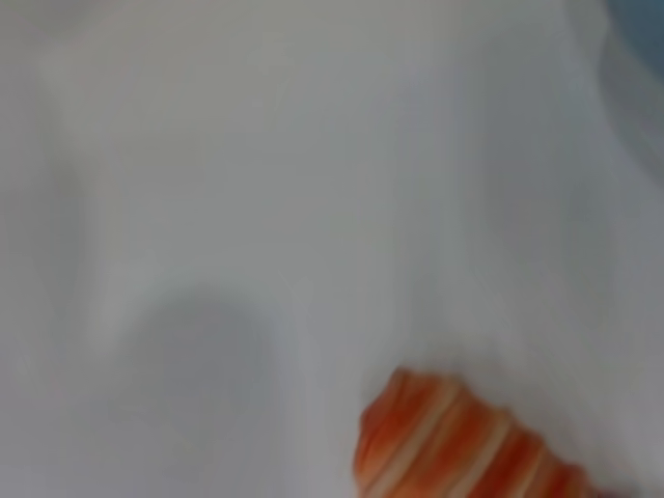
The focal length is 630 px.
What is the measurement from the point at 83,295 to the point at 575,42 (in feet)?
0.839

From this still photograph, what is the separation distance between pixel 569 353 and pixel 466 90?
129 mm

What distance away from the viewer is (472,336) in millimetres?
267

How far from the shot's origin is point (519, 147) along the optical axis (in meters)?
0.290

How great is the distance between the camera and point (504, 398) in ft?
0.851

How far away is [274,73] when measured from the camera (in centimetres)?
30.1

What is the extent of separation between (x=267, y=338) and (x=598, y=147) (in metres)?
0.173

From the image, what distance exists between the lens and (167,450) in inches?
10.01

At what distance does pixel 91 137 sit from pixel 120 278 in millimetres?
70

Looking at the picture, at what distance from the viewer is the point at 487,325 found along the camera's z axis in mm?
268

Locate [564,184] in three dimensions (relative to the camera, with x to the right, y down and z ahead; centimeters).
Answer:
(10.2, -3.0, 28.6)

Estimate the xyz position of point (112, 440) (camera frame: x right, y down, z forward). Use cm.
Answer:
(-9.1, 7.7, 25.5)

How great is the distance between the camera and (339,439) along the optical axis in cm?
25.5

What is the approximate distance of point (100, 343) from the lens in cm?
26.7

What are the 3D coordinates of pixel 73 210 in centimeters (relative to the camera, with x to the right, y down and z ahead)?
(-11.8, -1.8, 28.2)

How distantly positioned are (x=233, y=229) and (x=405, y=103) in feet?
0.328

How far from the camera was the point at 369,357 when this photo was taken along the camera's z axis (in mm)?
264

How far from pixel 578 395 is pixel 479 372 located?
41mm
